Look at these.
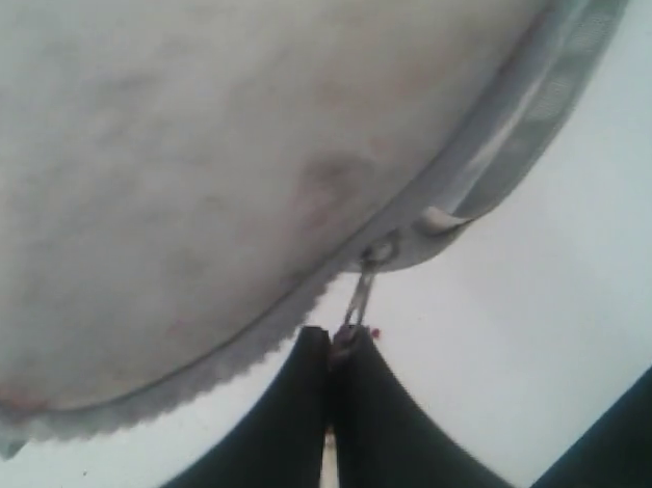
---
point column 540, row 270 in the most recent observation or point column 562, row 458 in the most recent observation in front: point column 540, row 270 in the most recent observation
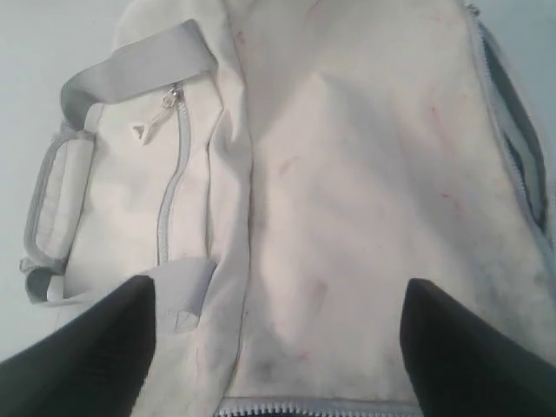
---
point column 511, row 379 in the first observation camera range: 29 cm
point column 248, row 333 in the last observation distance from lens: 26 cm
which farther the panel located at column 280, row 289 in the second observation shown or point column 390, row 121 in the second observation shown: point column 390, row 121 in the second observation shown
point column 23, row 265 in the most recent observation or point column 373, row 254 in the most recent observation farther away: point column 23, row 265 in the most recent observation
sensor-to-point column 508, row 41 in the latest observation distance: 44 cm
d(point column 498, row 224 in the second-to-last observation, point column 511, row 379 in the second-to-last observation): 9 cm
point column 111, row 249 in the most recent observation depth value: 34 cm
